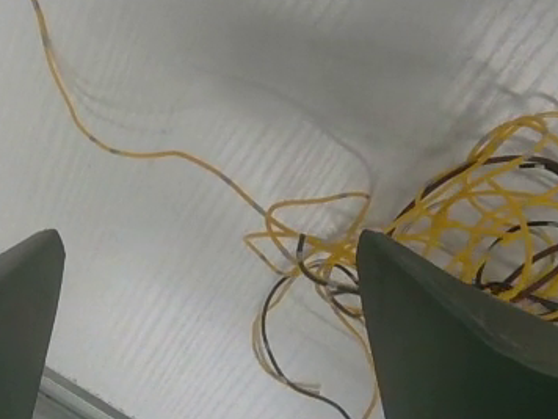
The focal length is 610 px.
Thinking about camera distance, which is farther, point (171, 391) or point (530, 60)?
point (171, 391)

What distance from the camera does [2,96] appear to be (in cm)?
22.4

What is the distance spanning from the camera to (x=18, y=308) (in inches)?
4.47

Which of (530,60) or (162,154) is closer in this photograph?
(530,60)

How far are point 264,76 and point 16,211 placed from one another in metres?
0.119

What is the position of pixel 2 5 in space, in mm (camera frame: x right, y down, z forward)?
(-101, -75, 210)

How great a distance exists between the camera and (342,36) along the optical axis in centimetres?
20.0

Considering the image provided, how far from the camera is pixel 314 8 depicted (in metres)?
0.197

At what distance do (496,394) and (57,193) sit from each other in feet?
0.646

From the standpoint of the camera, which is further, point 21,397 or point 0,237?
point 0,237

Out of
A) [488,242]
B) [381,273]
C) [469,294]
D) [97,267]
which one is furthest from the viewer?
[97,267]

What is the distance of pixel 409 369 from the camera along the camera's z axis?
0.117 metres

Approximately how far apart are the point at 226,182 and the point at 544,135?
10.8cm

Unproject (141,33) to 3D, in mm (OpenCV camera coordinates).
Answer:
(-48, -62, 208)

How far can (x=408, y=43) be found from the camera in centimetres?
19.8

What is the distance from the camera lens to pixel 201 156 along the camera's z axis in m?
0.223

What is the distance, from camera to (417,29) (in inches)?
7.71

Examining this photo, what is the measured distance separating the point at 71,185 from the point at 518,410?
196mm

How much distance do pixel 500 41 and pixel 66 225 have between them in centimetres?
17.3

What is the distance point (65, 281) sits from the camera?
254mm

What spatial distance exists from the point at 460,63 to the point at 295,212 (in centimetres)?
7.6

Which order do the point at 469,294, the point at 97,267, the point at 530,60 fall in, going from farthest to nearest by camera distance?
the point at 97,267 > the point at 530,60 > the point at 469,294

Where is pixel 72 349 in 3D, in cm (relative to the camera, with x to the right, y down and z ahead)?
(-9.2, 6.2, 26.8)
